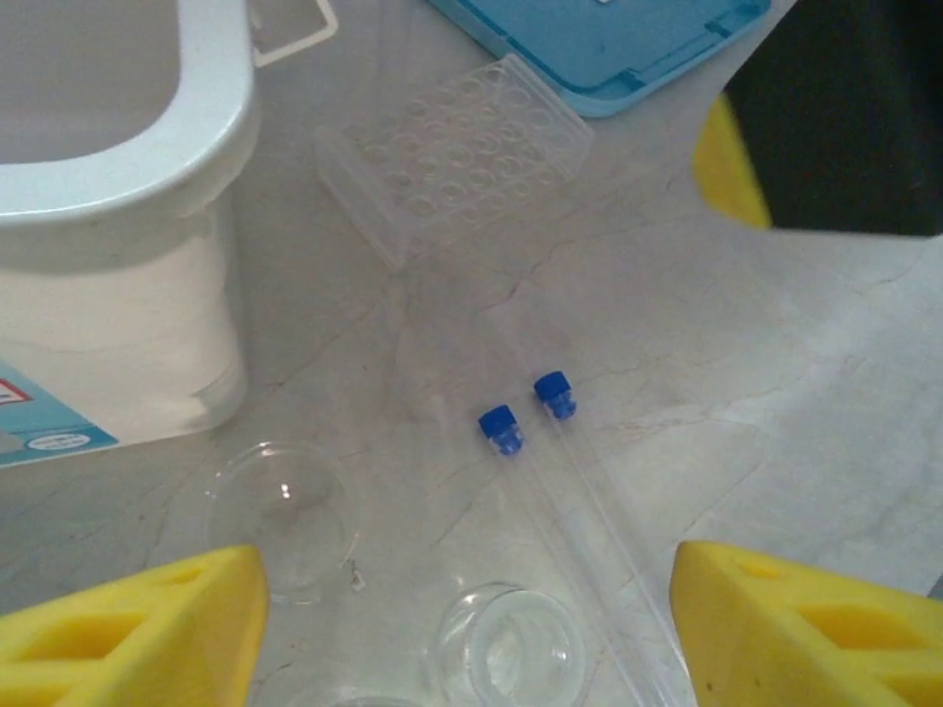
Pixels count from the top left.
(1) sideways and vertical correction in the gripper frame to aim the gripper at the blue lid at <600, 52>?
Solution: right 9.6 centimeters, then up 8.7 centimeters
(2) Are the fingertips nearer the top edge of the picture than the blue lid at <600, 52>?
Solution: no
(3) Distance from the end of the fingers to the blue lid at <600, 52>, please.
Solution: around 40.5 centimeters
